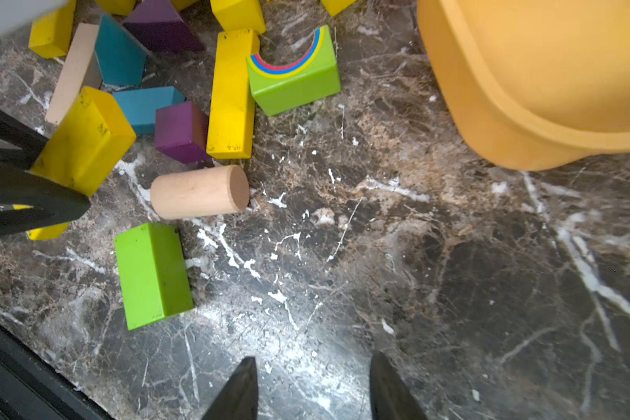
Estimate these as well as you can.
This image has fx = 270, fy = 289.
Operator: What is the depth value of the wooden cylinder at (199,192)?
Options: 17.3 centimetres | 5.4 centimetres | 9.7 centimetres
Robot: 17.3 centimetres
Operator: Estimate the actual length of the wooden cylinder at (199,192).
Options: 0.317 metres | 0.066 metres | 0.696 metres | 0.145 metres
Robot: 0.066 metres
